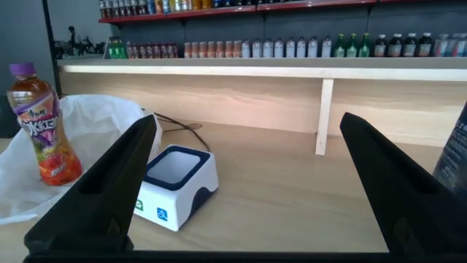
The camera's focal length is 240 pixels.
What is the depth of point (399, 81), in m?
0.481
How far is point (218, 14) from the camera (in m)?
1.999
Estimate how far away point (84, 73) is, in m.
0.832
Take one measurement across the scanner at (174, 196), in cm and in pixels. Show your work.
Real size ≈ 13.1 cm
Edge pixels: (165, 227), (191, 148)
Size in the image = √((191 - 165)² + (227 - 148)²) = 83 px
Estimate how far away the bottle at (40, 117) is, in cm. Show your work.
Real size ≈ 22.3 cm
Edge pixels: (18, 64), (68, 182)
Size in the image = √((68 - 18)² + (182 - 64)²) = 128 px
Distance = focal length · real size / size in the image = 240 · 22.3 / 128 = 41.8 cm
